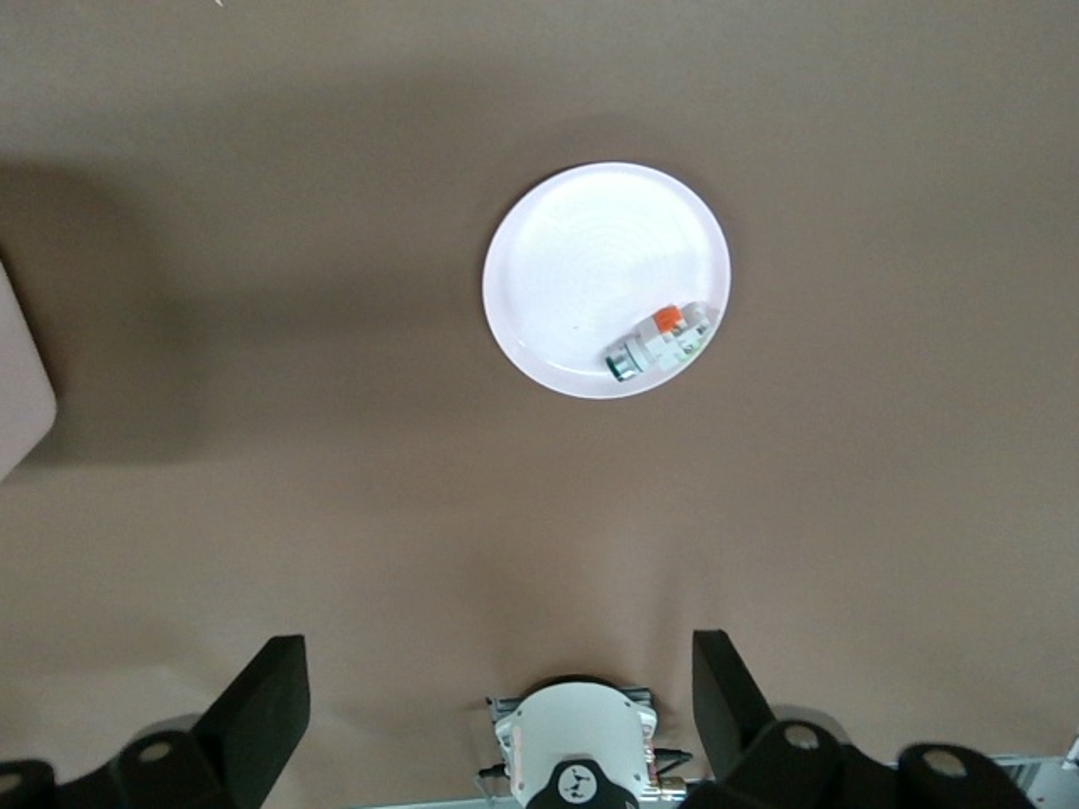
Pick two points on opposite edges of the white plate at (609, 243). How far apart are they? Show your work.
True size ≈ 18.5 cm
Edge pixels: (484, 280), (729, 280)
Apparent size = 729 - 484 = 245 px
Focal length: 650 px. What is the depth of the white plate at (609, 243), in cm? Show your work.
Distance = focal length · true size / apparent size = 650 · 18.5 / 245 = 49.1 cm
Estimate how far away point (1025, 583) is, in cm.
68.1
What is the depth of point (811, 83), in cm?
43.8
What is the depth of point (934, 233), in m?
0.49
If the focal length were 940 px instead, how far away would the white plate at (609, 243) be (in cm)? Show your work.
Distance = focal length · true size / apparent size = 940 · 18.5 / 245 = 71.0 cm
